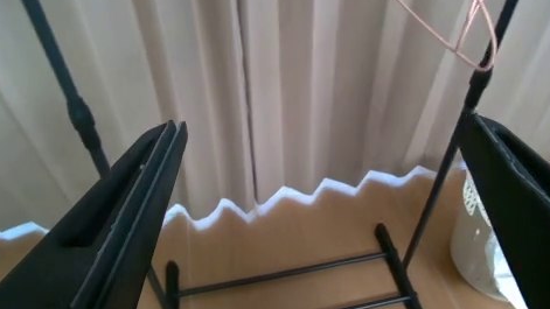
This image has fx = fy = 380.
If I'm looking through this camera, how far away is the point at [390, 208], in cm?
152.1 centimeters
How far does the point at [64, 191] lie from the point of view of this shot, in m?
1.285 meters
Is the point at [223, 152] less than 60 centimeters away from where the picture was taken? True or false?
false
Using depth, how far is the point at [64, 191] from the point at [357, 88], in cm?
100.6 centimeters
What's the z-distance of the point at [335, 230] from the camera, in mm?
1450 millimeters
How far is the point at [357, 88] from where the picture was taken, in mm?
1217 millimeters
